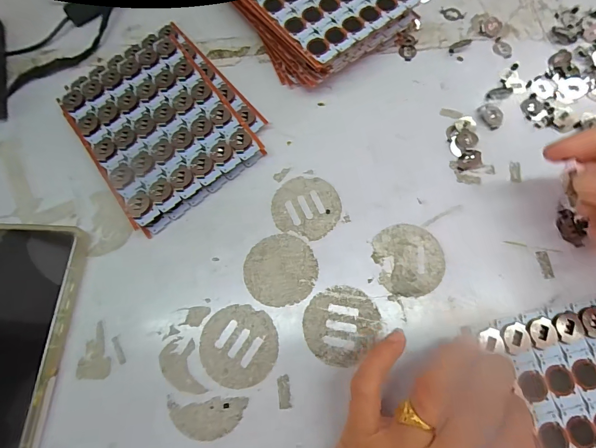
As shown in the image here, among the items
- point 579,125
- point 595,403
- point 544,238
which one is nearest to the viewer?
point 595,403

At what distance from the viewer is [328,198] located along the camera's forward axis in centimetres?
27.3

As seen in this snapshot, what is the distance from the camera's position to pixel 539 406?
0.217 meters

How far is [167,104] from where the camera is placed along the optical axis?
0.943 feet

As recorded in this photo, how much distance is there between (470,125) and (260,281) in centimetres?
21.4

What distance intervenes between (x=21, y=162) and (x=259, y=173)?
0.211 meters

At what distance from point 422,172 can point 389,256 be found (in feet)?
0.253

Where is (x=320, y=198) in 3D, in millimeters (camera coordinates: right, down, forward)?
(18, -20, 273)

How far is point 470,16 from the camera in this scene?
32.7cm

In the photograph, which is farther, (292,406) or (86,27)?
(86,27)

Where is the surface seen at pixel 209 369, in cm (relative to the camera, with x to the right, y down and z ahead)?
(-6.1, 10.0, 23.4)

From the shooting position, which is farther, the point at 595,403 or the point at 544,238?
the point at 544,238

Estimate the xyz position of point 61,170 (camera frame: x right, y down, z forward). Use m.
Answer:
(-0.208, -0.047, 0.299)

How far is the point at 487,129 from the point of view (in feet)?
0.932

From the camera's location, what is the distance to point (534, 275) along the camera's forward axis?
246 mm

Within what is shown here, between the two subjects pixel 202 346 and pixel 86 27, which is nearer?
pixel 202 346

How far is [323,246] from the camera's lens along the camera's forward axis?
10.25 inches

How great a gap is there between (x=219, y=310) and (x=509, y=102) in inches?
11.59

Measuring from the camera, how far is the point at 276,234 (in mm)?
265

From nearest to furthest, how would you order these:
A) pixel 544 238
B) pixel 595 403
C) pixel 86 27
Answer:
pixel 595 403 < pixel 544 238 < pixel 86 27

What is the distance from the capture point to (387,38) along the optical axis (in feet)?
0.987

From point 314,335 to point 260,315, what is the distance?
0.136 feet

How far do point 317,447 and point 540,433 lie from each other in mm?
139
